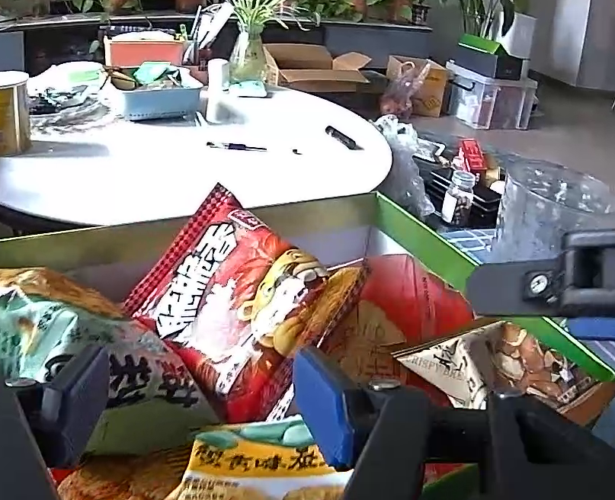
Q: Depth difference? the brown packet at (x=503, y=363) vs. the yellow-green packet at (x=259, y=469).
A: 2.3in
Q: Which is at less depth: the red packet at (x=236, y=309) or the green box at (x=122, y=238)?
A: the red packet
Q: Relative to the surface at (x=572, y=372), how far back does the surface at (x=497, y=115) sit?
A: 99.0in
